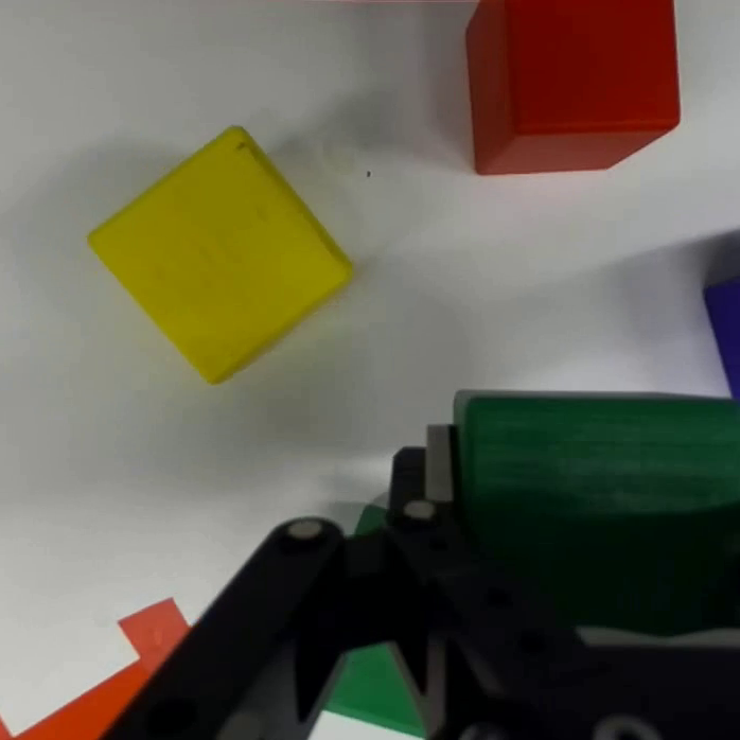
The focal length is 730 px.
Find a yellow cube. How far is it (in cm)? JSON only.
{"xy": [217, 250], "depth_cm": 18.8}
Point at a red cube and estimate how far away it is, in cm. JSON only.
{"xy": [576, 99], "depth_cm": 20.3}
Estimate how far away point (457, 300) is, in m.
0.25
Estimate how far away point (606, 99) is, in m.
0.20
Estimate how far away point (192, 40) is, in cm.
23.2
